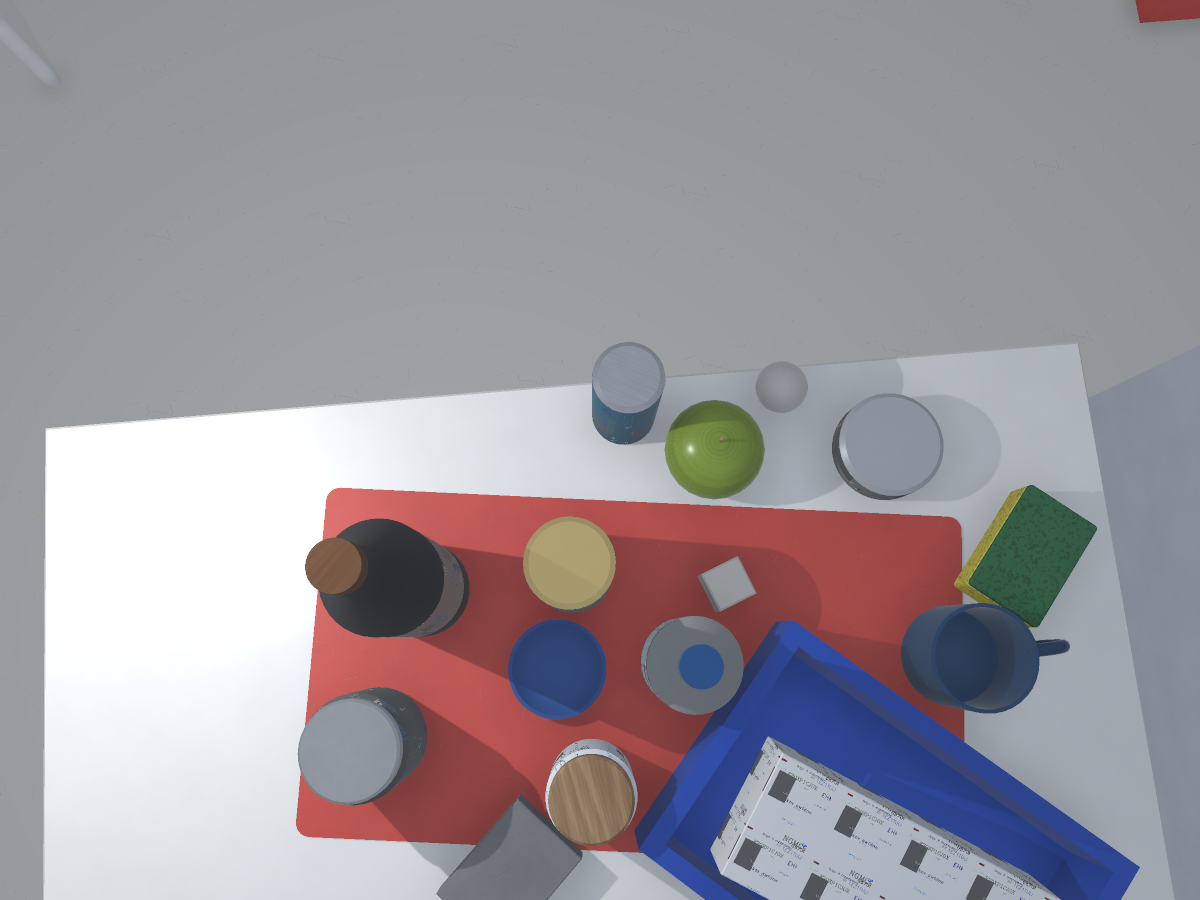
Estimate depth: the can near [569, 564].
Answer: The can near [569, 564] lies at roughly 73cm from the camera.
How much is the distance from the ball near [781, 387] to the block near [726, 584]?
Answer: From the ball near [781, 387] to the block near [726, 584] it is 17cm.
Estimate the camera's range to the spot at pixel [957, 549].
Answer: In this image, the depth of the spot at pixel [957, 549] is roughly 86cm.
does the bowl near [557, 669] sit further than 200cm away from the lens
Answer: no
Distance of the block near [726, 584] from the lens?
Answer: The camera's distance to the block near [726, 584] comes out to 82cm.
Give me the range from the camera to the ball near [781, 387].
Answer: From the look of it, the ball near [781, 387] is 84cm from the camera.
